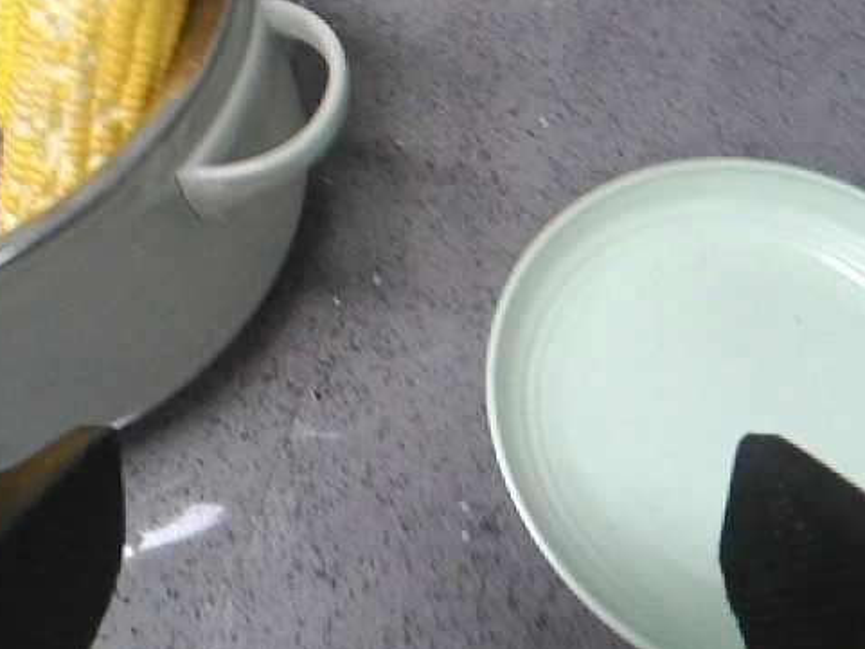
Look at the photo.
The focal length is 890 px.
Question: Is the pot @ (76, 319) on the gripper's line, within 5 centimetres?
Answer: No.

Question: How far across, left or right, is the corn @ (103, 11) from the jaws, in cm? Just the number. Use signs: + is right.
Answer: -9.5

Question: From the tips of the fingers, how far forward along the approach axis is the corn @ (103, 11), in cm? Just the number.
Answer: 16.9

Question: is the green plate @ (711, 301) left of the jaws
Answer: No.

